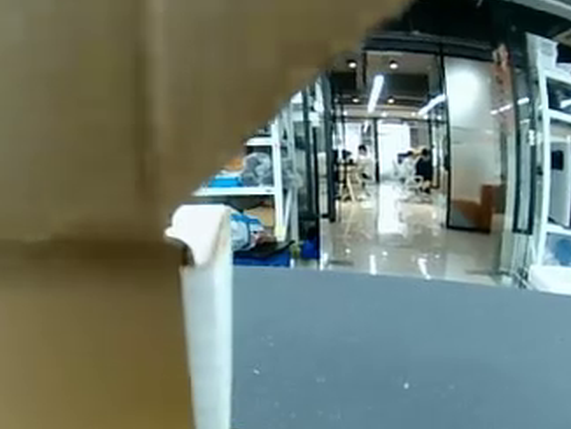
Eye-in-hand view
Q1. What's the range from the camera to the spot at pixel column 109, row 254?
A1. 81 mm

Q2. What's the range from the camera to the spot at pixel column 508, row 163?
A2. 2670 mm

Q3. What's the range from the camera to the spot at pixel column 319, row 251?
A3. 2892 mm

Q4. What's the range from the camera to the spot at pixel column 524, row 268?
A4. 2594 mm

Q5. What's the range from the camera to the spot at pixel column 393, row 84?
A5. 5742 mm

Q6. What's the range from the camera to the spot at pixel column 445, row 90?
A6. 4809 mm

